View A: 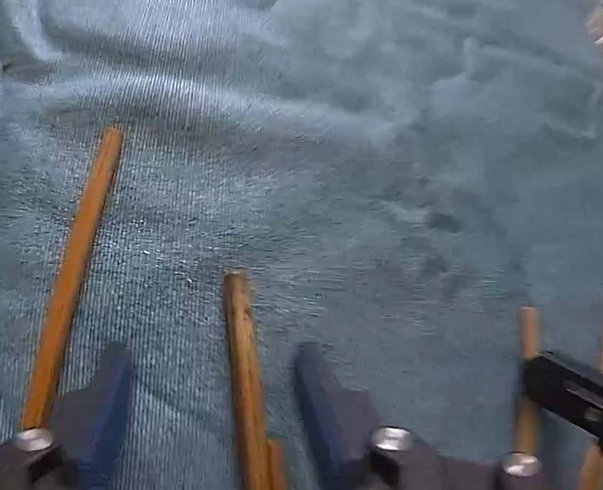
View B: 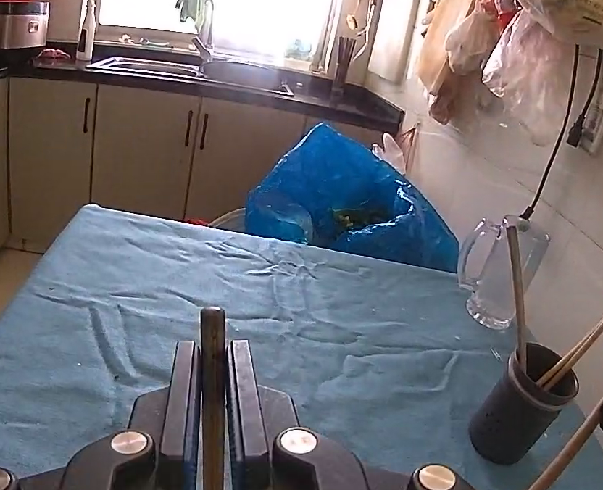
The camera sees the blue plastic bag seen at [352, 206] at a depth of 38.6 in.
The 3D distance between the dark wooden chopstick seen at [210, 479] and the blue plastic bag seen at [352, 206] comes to 35.1 in.
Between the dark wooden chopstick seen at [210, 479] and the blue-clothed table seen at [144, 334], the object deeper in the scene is the blue-clothed table.
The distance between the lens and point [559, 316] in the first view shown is 7.5 in.
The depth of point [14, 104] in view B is 51.9 in.
